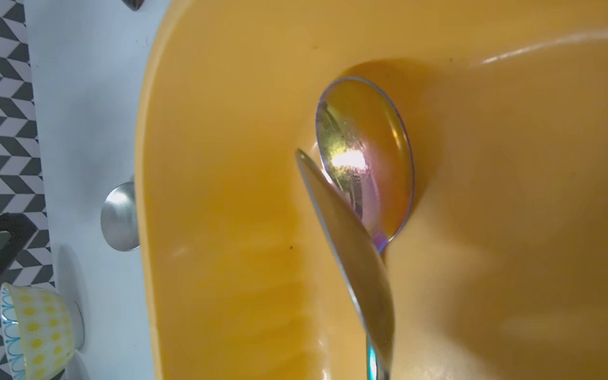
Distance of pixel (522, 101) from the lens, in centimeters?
8.7 cm
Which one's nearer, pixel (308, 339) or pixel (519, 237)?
pixel (519, 237)
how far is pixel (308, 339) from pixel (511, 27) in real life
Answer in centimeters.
13.1 cm
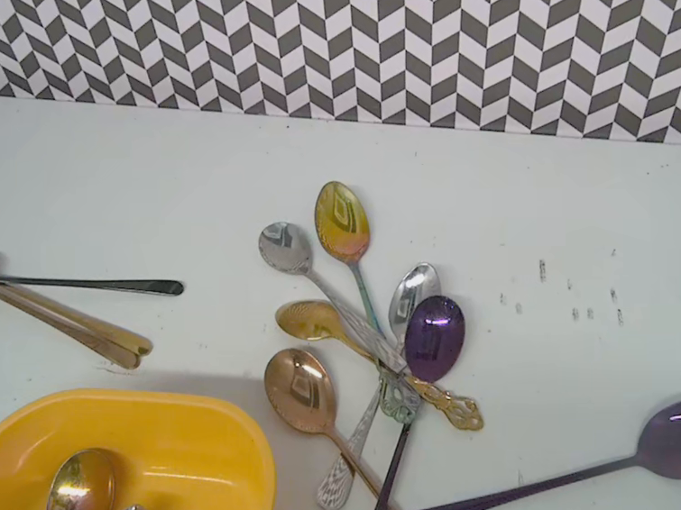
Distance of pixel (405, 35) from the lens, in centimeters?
51.6 cm
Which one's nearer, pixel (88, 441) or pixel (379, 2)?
pixel (88, 441)
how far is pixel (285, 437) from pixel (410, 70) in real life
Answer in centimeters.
31.9 cm
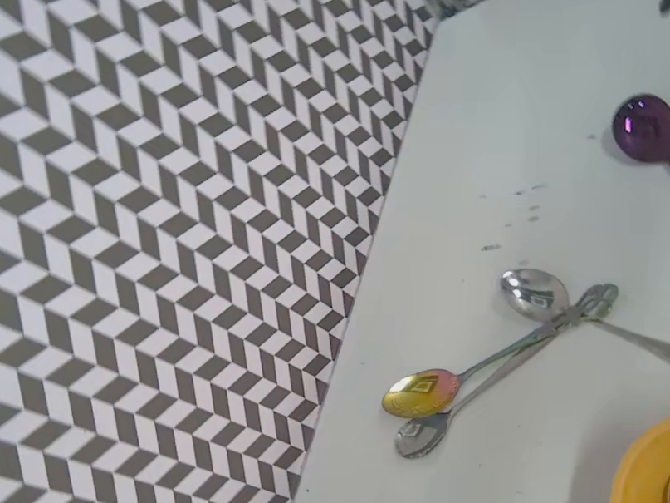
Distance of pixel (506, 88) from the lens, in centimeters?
59.8 cm
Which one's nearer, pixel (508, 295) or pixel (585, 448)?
pixel (585, 448)
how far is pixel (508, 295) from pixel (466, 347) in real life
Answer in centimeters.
5.3 cm
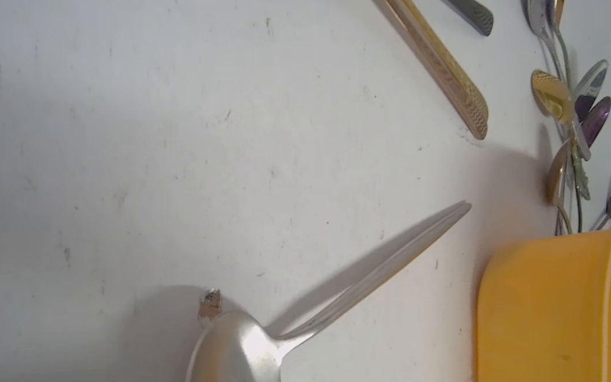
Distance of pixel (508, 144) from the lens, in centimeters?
32.2 cm
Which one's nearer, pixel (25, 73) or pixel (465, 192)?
pixel (25, 73)
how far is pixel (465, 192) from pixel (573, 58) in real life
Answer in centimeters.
27.6 cm
